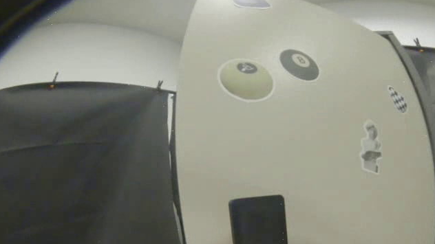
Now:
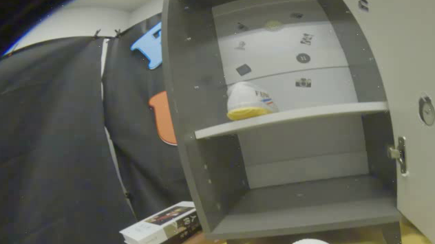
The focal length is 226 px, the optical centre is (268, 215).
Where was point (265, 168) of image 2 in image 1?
out of view
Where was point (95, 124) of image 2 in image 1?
[164, 194]
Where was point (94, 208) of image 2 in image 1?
out of view
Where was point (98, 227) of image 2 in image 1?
out of view
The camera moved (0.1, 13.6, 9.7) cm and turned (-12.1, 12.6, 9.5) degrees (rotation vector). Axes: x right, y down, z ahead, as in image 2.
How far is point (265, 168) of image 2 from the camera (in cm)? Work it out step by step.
Match in image 1: out of view, so can't triangulate
Depth by eye ≈ 31.5 cm
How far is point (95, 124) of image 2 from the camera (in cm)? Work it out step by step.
Match in image 1: (164, 194)
Lens distortion: too large to triangulate
Depth by eye ≈ 39.4 cm
